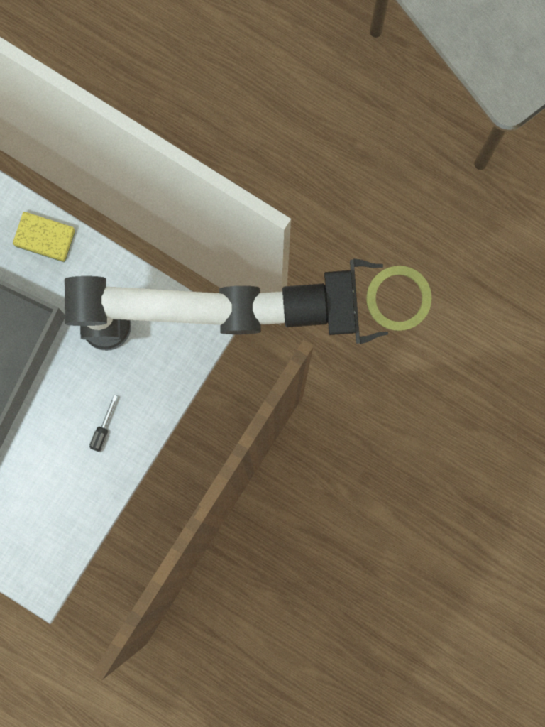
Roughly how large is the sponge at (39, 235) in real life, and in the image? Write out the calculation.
Physical size: about 9.7 cm
Edge pixels: (17, 228), (70, 245)
Apparent size = sqrt((70 - 17)^2 + (245 - 228)^2) = 56 px
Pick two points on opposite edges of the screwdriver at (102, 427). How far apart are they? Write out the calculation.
Physical size: about 10.3 cm
Edge pixels: (94, 450), (115, 395)
Apparent size = sqrt((115 - 94)^2 + (450 - 395)^2) = 59 px
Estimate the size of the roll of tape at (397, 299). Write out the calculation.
Physical size: about 10.3 cm
Edge pixels: (376, 321), (421, 275)
Apparent size = sqrt((421 - 376)^2 + (321 - 275)^2) = 64 px
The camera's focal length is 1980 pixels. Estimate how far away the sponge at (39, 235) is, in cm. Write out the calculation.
Distance = focal length * physical size / apparent size = 1980 * 9.7 / 56 = 343.0 cm
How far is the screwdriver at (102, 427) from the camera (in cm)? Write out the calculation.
Distance = focal length * physical size / apparent size = 1980 * 10.3 / 59 = 345.7 cm
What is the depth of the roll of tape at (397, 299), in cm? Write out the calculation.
Distance = focal length * physical size / apparent size = 1980 * 10.3 / 64 = 318.7 cm
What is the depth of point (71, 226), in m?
3.462
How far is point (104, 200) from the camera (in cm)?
413.4
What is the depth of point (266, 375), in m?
4.375
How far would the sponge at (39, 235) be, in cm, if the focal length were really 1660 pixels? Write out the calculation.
Distance = focal length * physical size / apparent size = 1660 * 9.7 / 56 = 287.5 cm
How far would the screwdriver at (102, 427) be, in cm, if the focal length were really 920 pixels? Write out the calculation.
Distance = focal length * physical size / apparent size = 920 * 10.3 / 59 = 160.6 cm
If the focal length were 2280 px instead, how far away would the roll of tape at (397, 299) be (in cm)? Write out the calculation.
Distance = focal length * physical size / apparent size = 2280 * 10.3 / 64 = 366.9 cm
